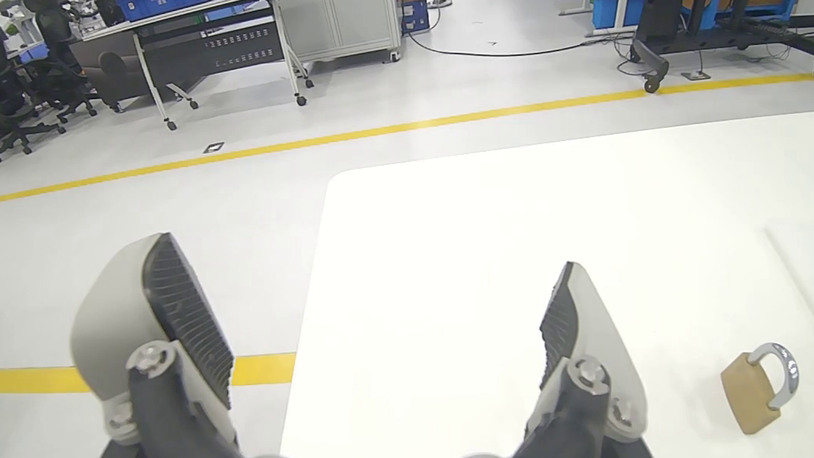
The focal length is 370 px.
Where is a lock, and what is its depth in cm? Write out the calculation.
Position in the image: (752, 391)
Endpoints: (748, 353), (778, 417)
Span in the image = √((778 - 748)² + (417 - 353)²) = 71 px
Actual span ≈ 4.2 cm
Depth = focal length · actual span / span in the image = 370 · 4.2 / 71 = 21.9 cm
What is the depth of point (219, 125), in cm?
259.3
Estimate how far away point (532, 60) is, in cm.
249.0
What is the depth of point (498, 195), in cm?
43.9
